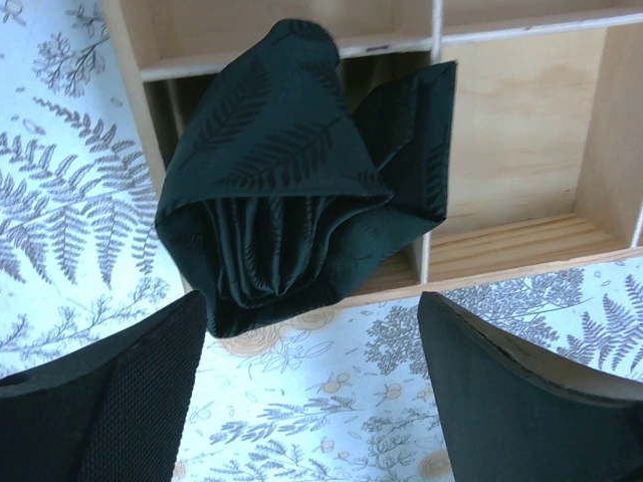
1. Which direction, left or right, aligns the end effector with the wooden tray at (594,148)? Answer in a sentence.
The lateral correction needed for the wooden tray at (594,148) is to the right.
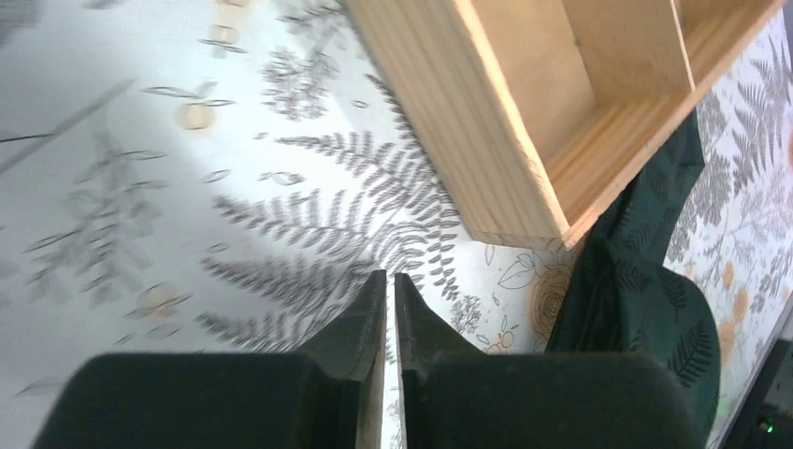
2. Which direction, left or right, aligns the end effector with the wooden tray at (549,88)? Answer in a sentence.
The lateral correction needed for the wooden tray at (549,88) is to the right.
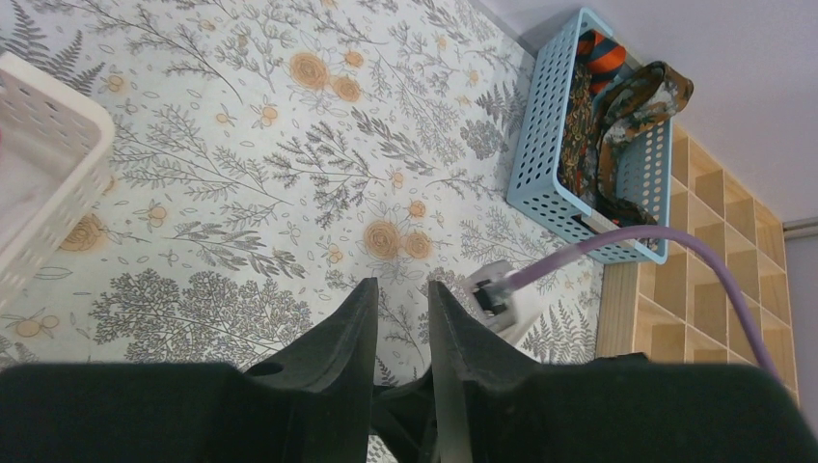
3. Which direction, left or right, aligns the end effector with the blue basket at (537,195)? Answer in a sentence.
The lateral correction needed for the blue basket at (537,195) is to the right.
